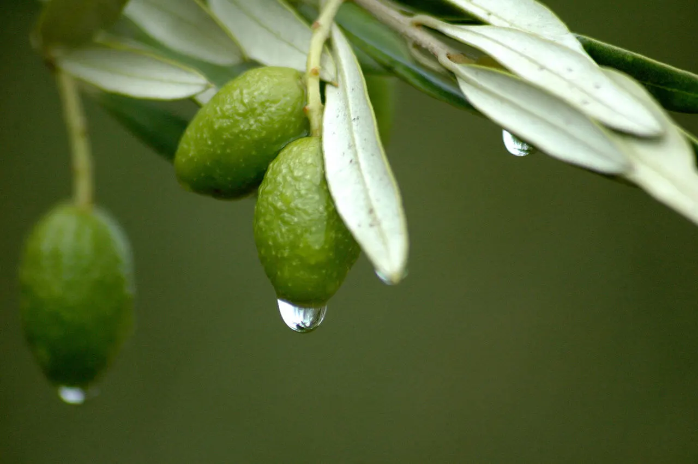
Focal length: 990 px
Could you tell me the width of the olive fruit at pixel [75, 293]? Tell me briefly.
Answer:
roughly 1.6 centimetres
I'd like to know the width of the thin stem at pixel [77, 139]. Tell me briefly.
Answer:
My estimate is 0.3 centimetres.
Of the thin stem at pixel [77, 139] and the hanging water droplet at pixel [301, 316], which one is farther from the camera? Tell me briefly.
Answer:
The thin stem is more distant.
